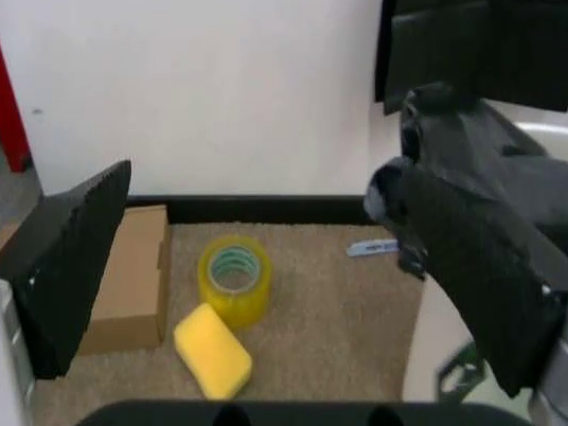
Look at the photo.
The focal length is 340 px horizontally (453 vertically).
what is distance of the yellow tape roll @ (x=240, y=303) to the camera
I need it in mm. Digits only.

530

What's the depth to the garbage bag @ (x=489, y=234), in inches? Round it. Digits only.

3

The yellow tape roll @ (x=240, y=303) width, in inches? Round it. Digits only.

5

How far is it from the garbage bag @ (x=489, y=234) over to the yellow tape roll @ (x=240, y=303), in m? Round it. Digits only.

0.47

